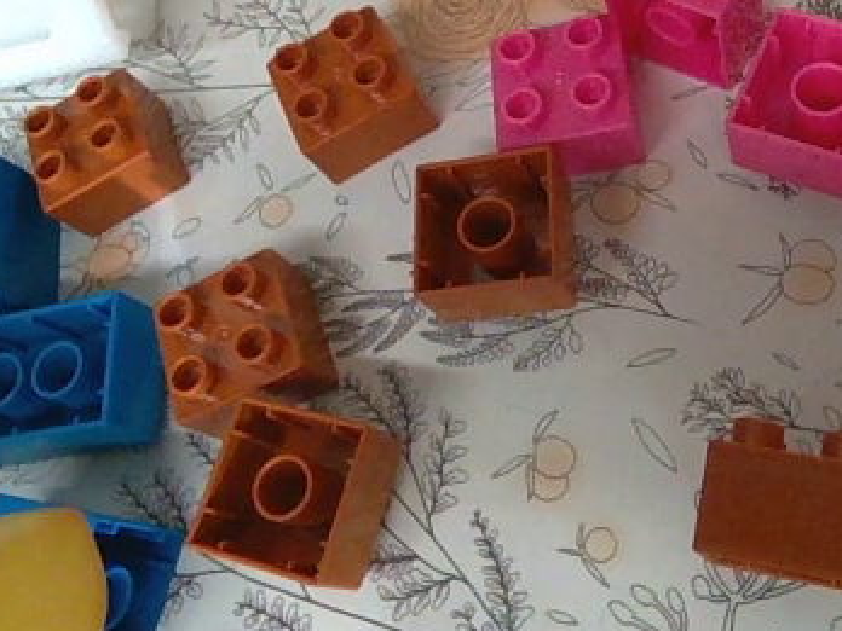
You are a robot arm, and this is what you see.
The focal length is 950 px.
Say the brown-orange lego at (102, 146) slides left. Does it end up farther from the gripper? yes
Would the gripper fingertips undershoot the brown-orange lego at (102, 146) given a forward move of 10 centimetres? yes
